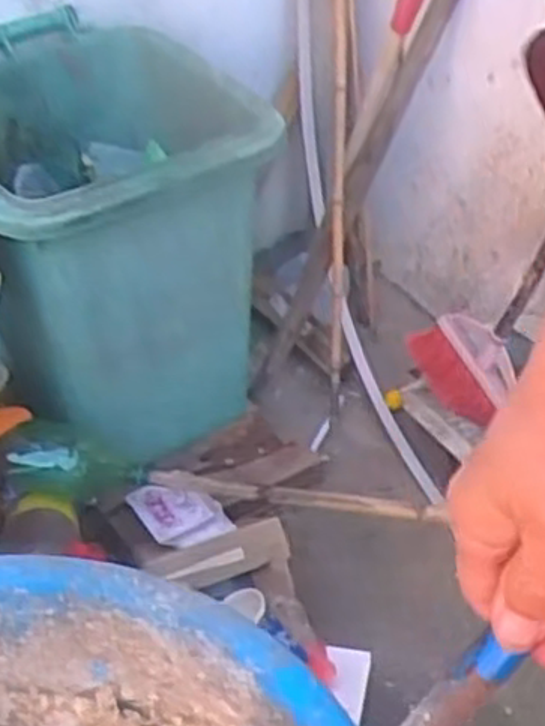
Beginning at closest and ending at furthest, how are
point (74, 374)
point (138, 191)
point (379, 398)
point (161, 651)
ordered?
1. point (161, 651)
2. point (138, 191)
3. point (74, 374)
4. point (379, 398)

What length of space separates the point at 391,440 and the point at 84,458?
575 millimetres

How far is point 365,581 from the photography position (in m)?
1.464

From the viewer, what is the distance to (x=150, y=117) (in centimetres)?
148.6

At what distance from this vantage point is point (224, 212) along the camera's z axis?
1297 millimetres

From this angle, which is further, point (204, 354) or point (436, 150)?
point (436, 150)

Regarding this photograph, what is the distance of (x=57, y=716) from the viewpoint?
524mm

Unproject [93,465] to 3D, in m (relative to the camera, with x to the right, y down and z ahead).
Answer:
(-0.234, 0.136, 1.359)

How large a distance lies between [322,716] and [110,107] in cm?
118.0

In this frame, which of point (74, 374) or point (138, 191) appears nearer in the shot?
point (138, 191)

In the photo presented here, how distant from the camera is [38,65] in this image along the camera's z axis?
144.0 cm

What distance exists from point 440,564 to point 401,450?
266 millimetres

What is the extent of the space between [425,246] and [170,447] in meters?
0.602

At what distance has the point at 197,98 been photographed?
1458mm

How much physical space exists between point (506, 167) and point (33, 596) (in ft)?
4.173

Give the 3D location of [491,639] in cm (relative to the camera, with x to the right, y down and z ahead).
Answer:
(7.9, 9.9, 35.8)

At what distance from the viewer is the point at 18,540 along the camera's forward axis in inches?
49.98

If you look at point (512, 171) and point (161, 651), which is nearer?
point (161, 651)

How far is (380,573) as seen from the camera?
4.826 ft

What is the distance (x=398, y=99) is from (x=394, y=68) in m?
0.051

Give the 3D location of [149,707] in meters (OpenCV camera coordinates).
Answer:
(-0.064, 0.178, 0.522)

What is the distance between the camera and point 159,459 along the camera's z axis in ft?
5.191

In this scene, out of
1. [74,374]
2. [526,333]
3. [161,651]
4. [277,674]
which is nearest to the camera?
[277,674]
